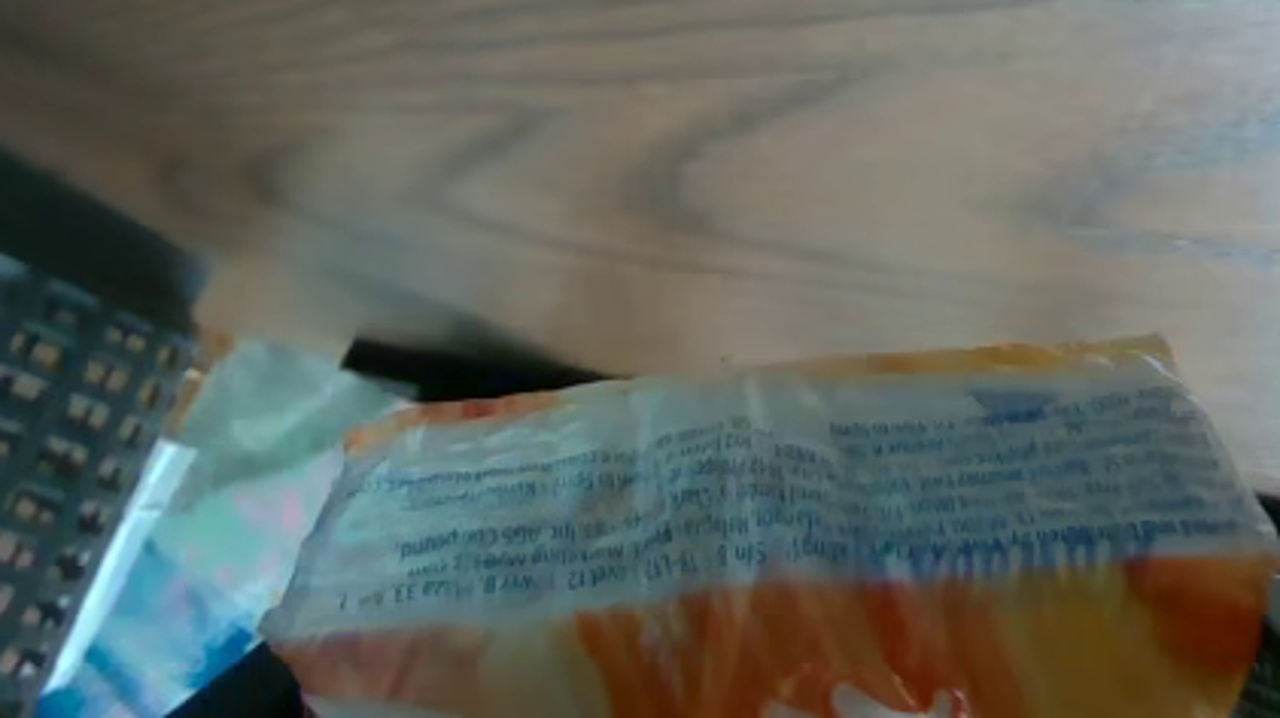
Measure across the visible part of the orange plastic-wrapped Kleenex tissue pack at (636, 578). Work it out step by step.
Real size ≈ 6.9 cm
Edges: (288, 590), (1279, 556)
Apparent size = √((1279 − 288)² + (590 − 556)²) = 992 px
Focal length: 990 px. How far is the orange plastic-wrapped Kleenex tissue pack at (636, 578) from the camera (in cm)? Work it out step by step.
Depth = focal length × real size / apparent size = 990 × 6.9 / 992 = 6.9 cm
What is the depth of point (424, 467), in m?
0.07
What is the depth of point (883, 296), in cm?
24.1
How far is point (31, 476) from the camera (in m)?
0.49
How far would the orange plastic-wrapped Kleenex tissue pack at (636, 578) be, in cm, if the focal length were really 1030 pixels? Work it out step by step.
Depth = focal length × real size / apparent size = 1030 × 6.9 / 992 = 7.2 cm
